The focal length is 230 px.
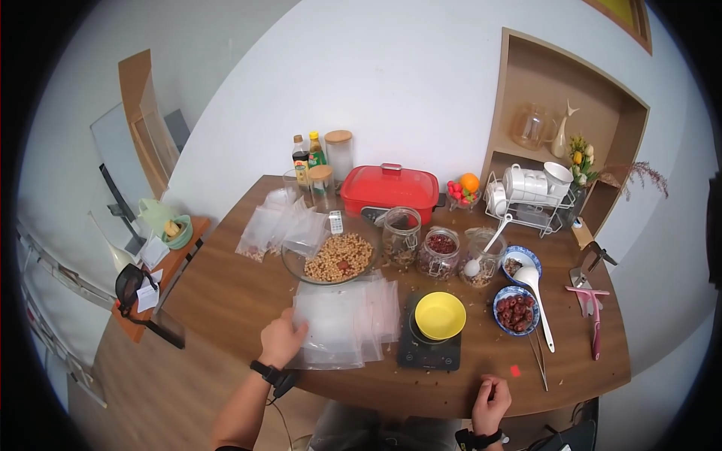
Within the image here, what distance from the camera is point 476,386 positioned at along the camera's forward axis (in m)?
0.398

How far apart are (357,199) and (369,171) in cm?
13.2

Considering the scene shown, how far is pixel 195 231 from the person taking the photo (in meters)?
1.271

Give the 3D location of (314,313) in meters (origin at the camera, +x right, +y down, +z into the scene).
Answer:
(-0.141, 0.206, 0.534)

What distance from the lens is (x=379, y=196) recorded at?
0.738 metres

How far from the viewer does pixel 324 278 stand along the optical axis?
590 mm

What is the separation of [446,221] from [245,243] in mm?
707

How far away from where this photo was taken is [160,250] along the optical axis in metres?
1.039

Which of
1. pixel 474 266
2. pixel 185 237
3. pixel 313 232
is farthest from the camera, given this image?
pixel 185 237

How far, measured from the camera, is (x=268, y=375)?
345mm

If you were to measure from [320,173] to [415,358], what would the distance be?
61.7 cm

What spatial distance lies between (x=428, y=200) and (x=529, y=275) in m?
0.402

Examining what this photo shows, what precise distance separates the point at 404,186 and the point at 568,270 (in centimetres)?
66.4

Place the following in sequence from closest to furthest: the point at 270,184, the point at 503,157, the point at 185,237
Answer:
the point at 503,157 → the point at 270,184 → the point at 185,237

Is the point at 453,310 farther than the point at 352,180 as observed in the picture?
No

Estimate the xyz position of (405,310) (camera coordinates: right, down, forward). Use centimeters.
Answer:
(8.5, 20.0, 54.9)

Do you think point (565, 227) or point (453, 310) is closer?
point (453, 310)

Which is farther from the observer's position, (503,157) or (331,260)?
(503,157)

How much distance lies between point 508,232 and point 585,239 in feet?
1.411

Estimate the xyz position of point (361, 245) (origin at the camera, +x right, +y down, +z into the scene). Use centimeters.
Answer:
(-2.9, 4.5, 67.6)

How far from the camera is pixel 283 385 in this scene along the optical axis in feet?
1.221

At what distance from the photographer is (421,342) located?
1.563 ft

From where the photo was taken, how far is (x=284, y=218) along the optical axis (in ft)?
2.321
